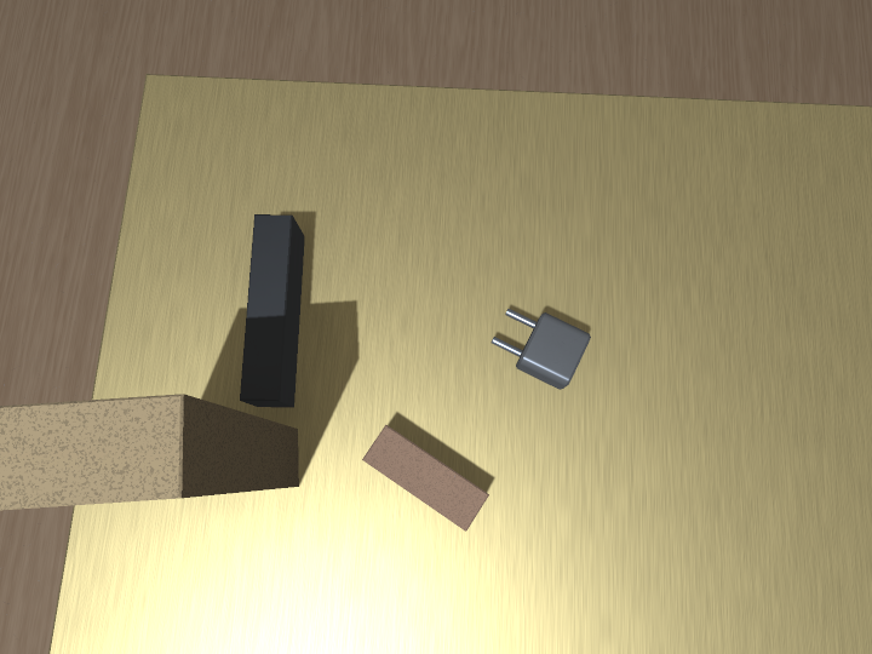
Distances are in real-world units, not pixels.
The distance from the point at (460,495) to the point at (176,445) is 181mm.
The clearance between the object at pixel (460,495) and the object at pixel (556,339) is 70mm.
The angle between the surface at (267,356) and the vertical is 90 deg.
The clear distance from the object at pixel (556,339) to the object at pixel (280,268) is 115mm.
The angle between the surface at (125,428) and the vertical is 90 deg.
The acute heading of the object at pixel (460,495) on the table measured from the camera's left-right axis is 34 deg.
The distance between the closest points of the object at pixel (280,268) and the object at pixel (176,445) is 13mm.
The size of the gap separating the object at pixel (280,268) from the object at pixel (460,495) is 53mm.
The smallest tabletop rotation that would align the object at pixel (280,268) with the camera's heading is 3 deg.
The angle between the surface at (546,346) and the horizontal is 0 deg.
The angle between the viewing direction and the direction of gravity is 13 deg.
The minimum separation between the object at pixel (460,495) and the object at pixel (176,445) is 39mm.
